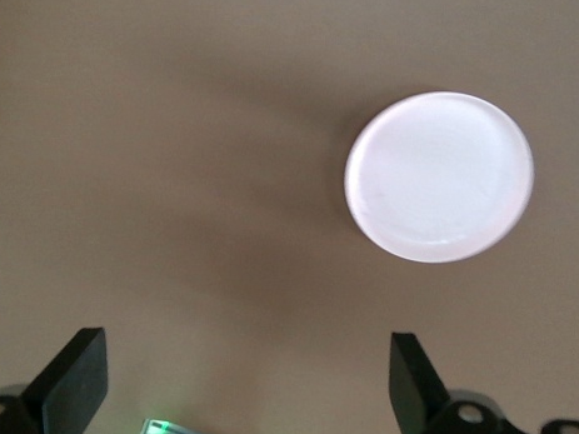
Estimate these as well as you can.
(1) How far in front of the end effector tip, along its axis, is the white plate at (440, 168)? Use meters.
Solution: approximately 0.342 metres
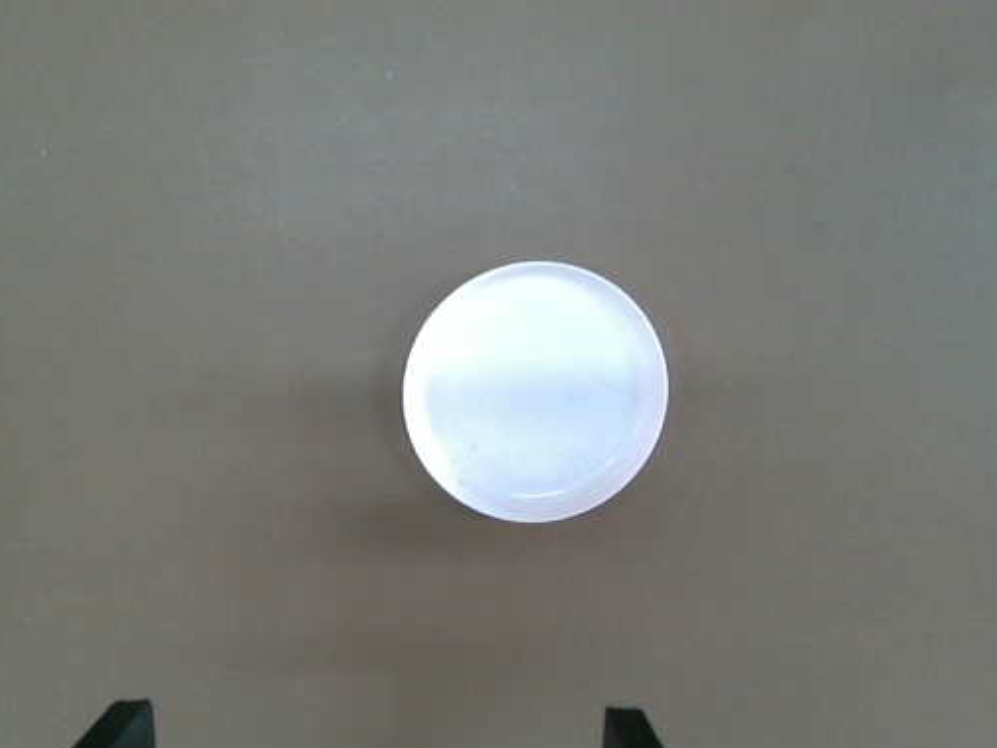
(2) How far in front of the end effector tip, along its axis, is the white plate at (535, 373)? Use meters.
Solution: approximately 0.391 metres
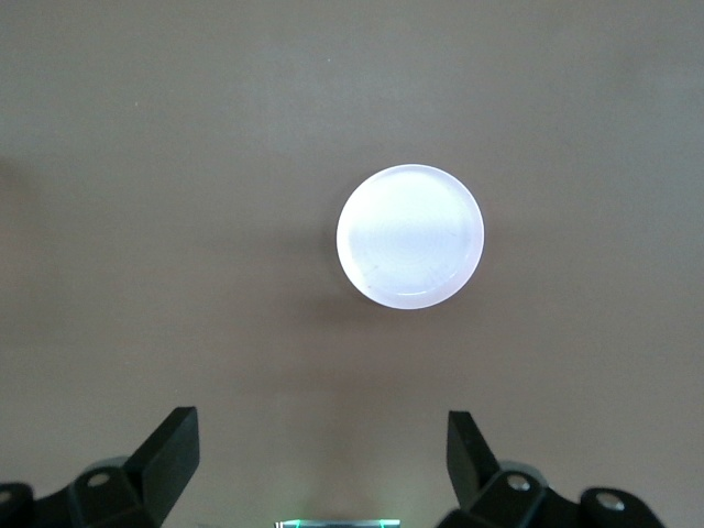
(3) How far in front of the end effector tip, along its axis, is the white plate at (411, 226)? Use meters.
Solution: approximately 0.391 metres
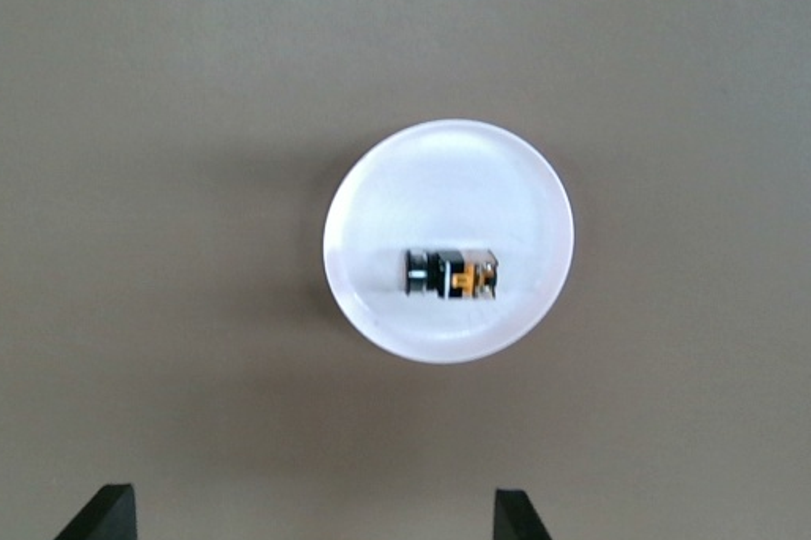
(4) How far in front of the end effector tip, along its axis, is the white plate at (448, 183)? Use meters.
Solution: approximately 0.296 metres
